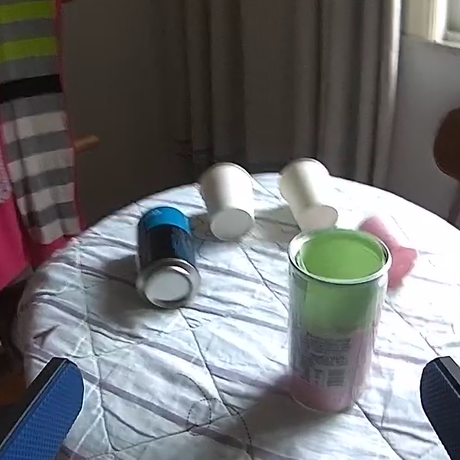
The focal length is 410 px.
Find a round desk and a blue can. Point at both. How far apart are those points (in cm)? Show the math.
Round desk: at (258, 457), depth ~ 26.2 cm
Blue can: at (166, 256), depth ~ 37.8 cm
Offset across the image ~ 16.3 cm
Depth offset = 37.8 - 26.2 = 11.6 cm
Straight-line distance = sqrt(offset across the image**2 + depth offset**2) = sqrt(16.3**2 + 11.6**2) = 20.0 cm
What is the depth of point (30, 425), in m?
0.079
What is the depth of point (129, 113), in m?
1.454
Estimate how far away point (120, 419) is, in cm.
28.7
